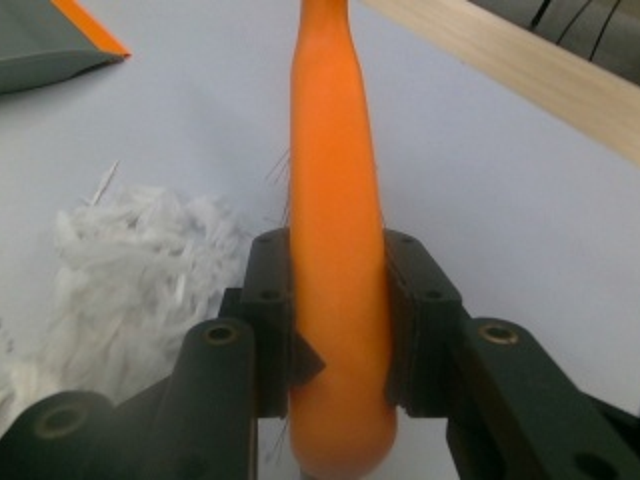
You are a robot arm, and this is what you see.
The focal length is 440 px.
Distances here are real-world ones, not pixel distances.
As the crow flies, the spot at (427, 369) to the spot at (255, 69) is 24.0 cm.
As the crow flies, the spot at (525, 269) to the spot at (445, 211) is 4.5 cm.
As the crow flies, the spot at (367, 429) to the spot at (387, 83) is 23.1 cm.
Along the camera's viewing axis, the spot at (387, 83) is 27.0 cm out.
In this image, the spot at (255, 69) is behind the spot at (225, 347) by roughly 20.3 cm.
